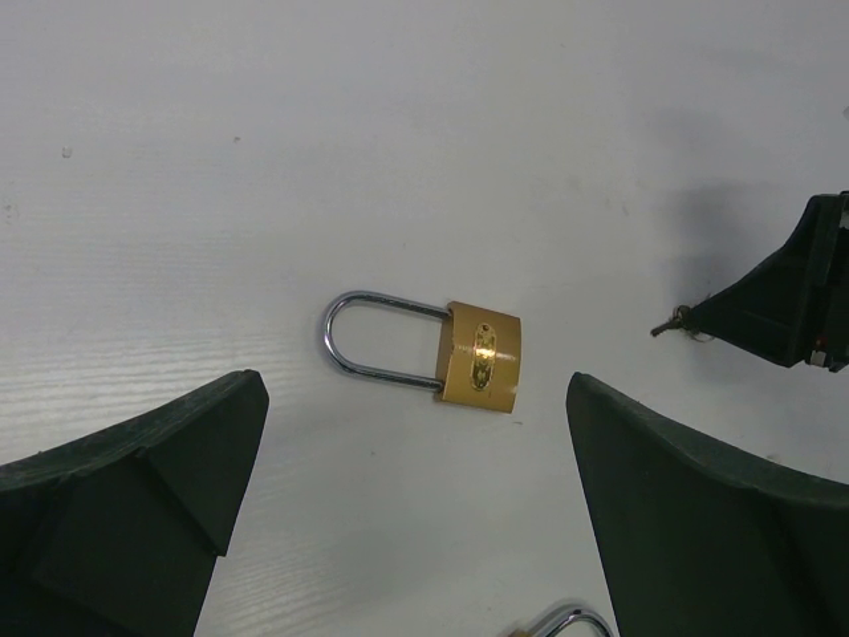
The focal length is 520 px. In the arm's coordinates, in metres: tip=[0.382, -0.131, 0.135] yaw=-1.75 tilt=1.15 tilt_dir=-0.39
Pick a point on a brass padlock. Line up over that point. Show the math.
Brass padlock: at (479, 358)
Going straight down, the gripper lands at: (319, 404)
Error right in the picture ≈ 0.083 m
Error up in the picture ≈ 0.026 m
Picture right, in the arm's axes = (cos(yaw), sin(yaw)) = (cos(-1.75), sin(-1.75)) = (-0.178, -0.984)
Picture up, in the arm's axes = (-sin(yaw), cos(yaw)) = (0.984, -0.178)
Move = error right × picture right + error up × picture up = 0.083 × (-0.178, -0.984) + 0.026 × (0.984, -0.178) = (0.011, -0.086) m
New position = tip + move = (0.382, -0.131) + (0.011, -0.086) = (0.393, -0.217) m
Length of the move = √(0.011² + (-0.086)²) = 0.087 m
Lined up to begin with (within 0.02 m)? 0.087 ≥ 0.02, so no
